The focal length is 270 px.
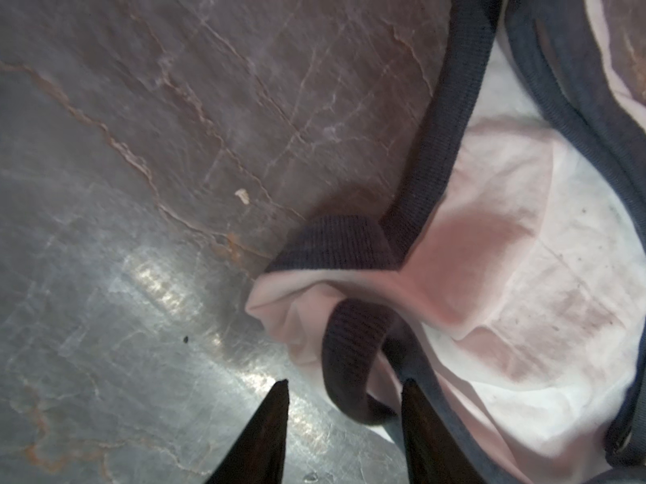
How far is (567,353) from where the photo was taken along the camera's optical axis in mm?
125

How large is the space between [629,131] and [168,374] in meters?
0.214

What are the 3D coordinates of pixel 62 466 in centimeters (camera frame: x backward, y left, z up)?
(-11.3, 9.9, -8.0)

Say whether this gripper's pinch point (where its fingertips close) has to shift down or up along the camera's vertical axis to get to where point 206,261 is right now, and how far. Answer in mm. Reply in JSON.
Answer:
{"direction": "up", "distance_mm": 44}

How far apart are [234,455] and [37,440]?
0.098m

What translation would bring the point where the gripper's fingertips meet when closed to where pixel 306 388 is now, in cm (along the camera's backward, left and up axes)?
(-2.9, 1.4, -1.1)

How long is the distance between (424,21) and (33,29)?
0.425 ft

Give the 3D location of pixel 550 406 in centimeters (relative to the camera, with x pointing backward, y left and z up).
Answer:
(-13.5, -12.1, -8.2)

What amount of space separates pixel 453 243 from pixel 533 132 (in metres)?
0.061

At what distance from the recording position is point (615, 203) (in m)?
0.127

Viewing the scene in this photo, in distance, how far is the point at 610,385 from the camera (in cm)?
14.7

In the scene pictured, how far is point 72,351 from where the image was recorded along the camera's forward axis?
107mm

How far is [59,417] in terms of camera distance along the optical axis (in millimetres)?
110

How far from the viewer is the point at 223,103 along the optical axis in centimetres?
9.9

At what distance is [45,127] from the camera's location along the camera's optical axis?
0.094 metres

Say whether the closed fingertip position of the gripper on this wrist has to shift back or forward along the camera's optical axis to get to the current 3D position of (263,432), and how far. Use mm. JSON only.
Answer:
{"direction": "back", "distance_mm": 22}

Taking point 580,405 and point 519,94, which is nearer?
point 519,94

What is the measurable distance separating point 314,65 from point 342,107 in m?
0.017

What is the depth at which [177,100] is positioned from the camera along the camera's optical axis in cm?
9.7

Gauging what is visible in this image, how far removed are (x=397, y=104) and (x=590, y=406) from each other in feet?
0.629

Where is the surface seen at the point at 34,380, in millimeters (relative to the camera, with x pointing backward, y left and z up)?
(-106, 102, -46)

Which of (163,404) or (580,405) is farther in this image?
(580,405)

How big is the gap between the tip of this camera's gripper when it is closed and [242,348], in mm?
46

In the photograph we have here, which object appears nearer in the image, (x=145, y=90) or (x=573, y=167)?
(x=145, y=90)

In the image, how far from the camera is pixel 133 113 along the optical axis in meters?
0.097
